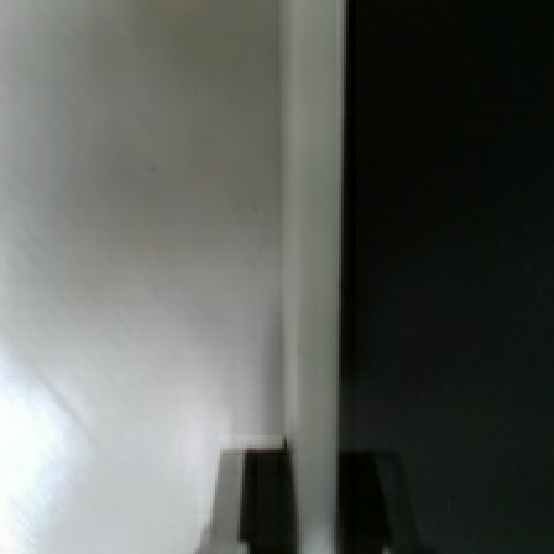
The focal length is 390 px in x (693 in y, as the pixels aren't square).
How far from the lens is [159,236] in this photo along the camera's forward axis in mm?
117
